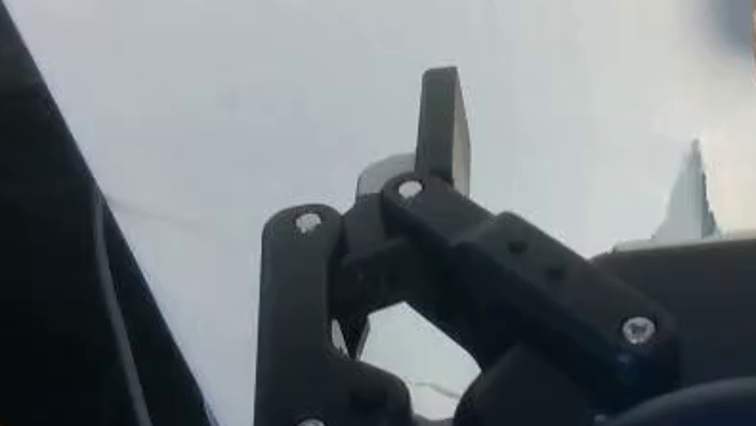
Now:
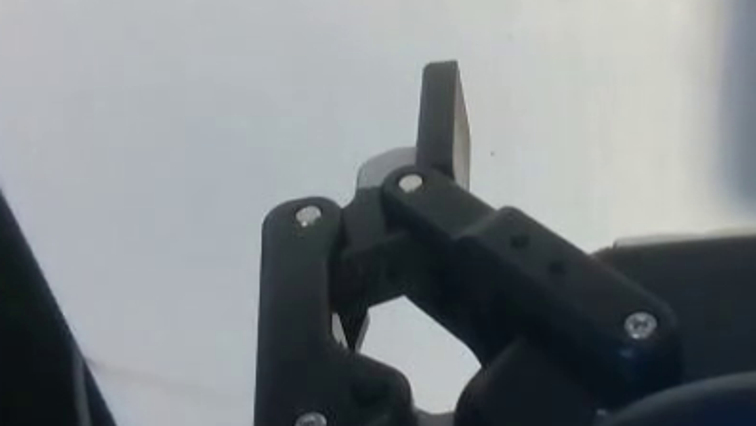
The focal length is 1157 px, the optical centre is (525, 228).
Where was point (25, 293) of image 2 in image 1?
[66, 173]
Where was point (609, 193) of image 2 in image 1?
[598, 34]
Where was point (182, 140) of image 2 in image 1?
out of view
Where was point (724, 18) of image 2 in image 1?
out of view
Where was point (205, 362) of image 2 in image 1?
[217, 201]
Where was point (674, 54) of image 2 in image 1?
out of view
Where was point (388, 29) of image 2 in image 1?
out of view
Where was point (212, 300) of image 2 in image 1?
[222, 140]
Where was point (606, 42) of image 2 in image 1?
out of view
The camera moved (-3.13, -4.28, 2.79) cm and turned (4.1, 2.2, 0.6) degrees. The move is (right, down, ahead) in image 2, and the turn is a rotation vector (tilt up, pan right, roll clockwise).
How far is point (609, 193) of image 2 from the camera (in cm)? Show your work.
Match in image 1: (598, 34)
Lens distortion: small
Corrected for the turn = (598, 34) rotated by (-4.1, -2.2, -0.6) degrees = (551, 118)
Parallax in y = 118 − 193 = -75 px
Pixels from centre = 118 − 228 = -110 px
Depth = (focal length × move down − pixels from centre × move ahead) ÷ parallax = (1157 × (-4.28) − (-110) × 2.79) ÷ (-75) = (-4951.96 − (-306.9)) ÷ (-75) = -4645.06 ÷ (-75) = 61.9 cm
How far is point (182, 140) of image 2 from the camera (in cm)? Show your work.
Match in image 1: out of view, so can't triangulate
Depth ≈ 59.3 cm
